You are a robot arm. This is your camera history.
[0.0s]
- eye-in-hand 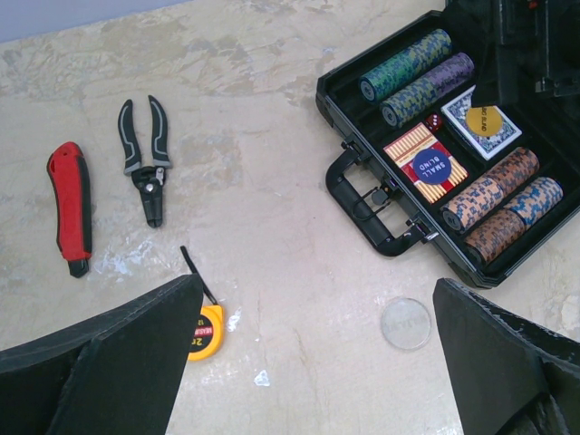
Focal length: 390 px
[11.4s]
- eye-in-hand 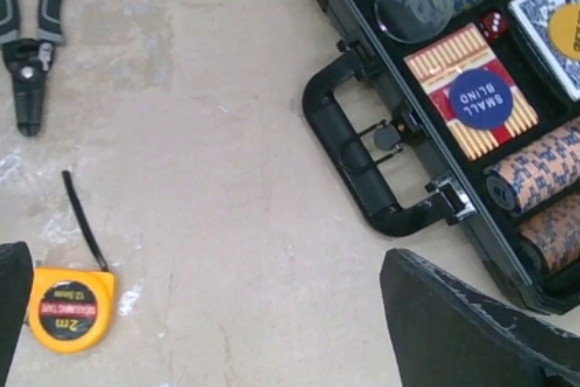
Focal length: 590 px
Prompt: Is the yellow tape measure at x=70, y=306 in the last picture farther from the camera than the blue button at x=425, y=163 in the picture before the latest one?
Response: No.

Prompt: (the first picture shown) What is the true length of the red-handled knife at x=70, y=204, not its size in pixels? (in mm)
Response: 160

